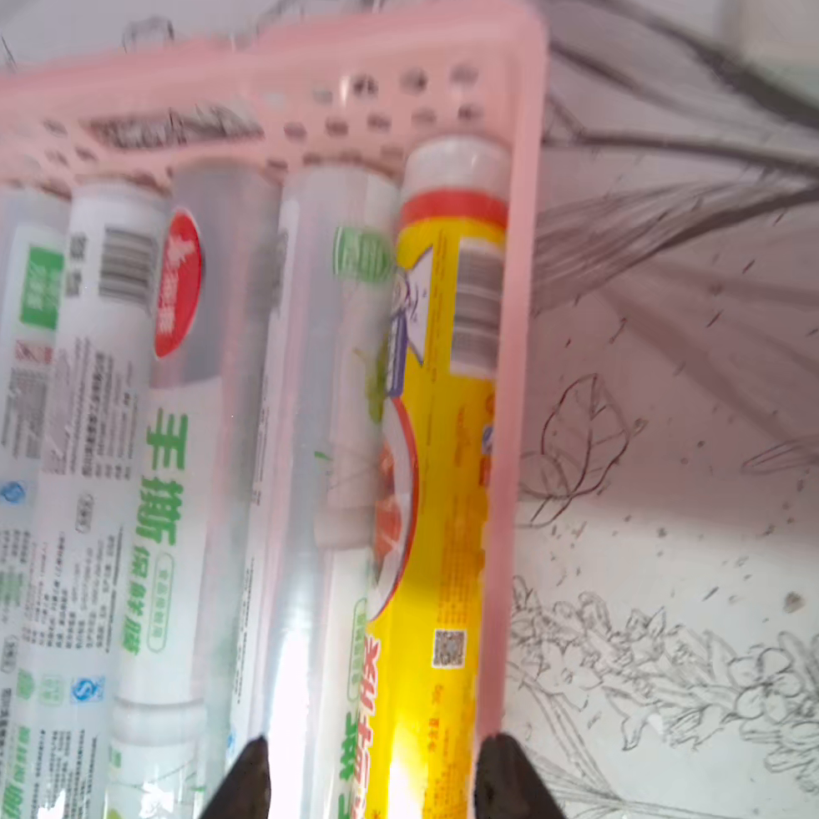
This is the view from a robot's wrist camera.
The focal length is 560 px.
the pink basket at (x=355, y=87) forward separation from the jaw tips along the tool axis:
138 millimetres
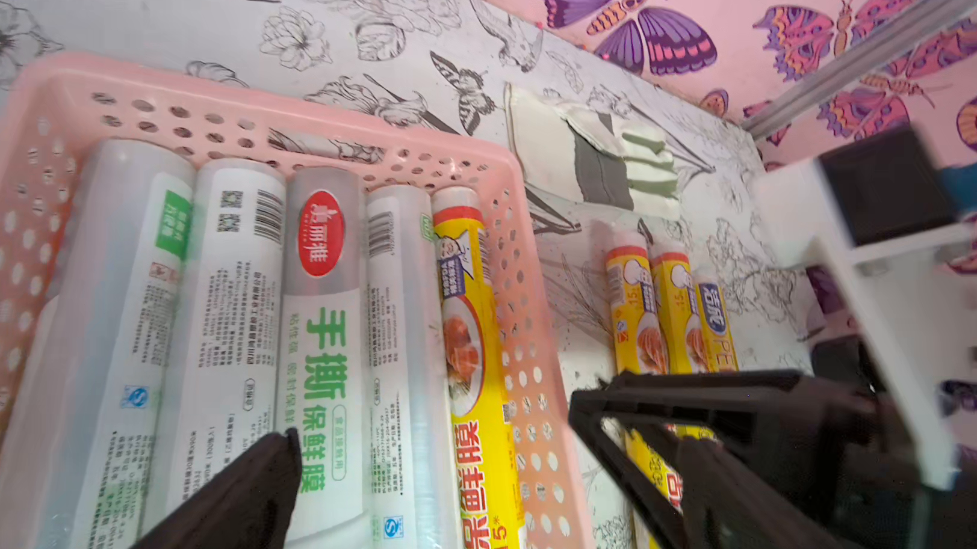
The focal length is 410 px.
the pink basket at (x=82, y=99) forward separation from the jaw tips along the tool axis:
132 millimetres
